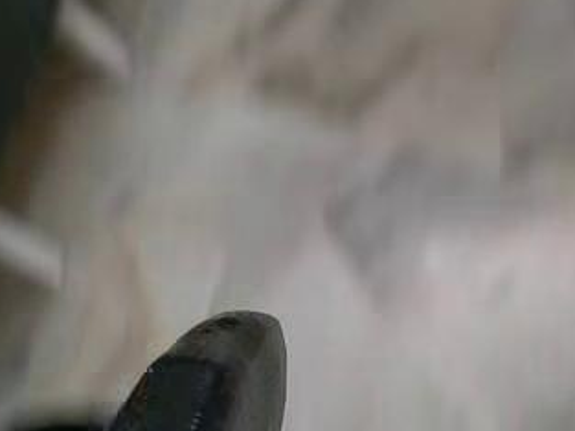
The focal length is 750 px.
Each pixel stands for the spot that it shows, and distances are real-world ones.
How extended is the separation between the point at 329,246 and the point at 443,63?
0.931 ft

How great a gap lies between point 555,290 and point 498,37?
0.356 meters

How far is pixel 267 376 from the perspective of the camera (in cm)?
9.0

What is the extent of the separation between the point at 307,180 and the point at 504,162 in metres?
0.269

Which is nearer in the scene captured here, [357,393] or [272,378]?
[272,378]

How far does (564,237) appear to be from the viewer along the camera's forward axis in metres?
0.785

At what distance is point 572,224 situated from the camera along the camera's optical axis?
0.787 meters

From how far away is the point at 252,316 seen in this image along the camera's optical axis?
0.310 feet

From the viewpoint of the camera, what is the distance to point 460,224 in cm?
85.2

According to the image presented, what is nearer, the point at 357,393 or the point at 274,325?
the point at 274,325

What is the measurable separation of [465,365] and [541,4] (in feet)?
1.562

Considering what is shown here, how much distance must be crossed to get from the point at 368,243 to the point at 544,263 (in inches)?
8.66

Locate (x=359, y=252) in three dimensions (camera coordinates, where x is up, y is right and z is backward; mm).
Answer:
(-46, 89, -907)

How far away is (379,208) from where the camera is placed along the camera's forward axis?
920mm

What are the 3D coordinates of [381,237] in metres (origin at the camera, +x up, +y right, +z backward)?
(-0.028, 0.115, -0.900)

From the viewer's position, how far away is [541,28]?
91.6 cm

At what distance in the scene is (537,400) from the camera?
712 millimetres

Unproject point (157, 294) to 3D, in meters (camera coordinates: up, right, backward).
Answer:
(-0.112, -0.177, -1.058)

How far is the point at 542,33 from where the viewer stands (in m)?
0.910

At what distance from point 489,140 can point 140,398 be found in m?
0.856
